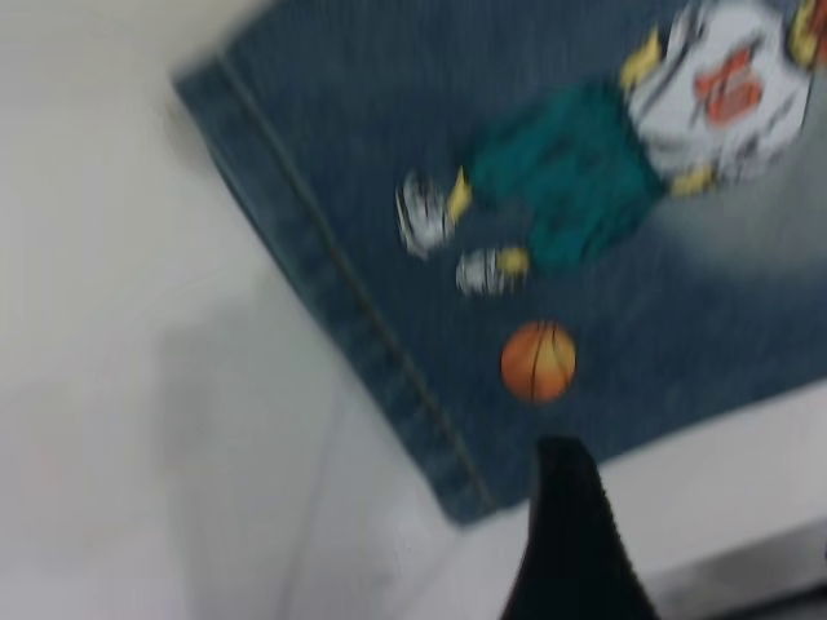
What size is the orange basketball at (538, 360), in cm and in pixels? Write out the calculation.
Physical size ~ 3.0 cm
Edge pixels: (538, 322), (538, 402)
Size in pixels = 402 - 322 = 80 px
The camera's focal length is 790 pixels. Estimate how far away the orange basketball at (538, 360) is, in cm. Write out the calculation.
Depth = focal length * physical size / size in pixels = 790 * 3.0 / 80 = 29.6 cm
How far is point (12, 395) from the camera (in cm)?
27.1
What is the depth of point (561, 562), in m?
0.090
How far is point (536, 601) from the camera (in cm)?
8.2
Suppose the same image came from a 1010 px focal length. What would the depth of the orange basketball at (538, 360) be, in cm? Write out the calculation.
Depth = focal length * physical size / size in pixels = 1010 * 3.0 / 80 = 37.9 cm
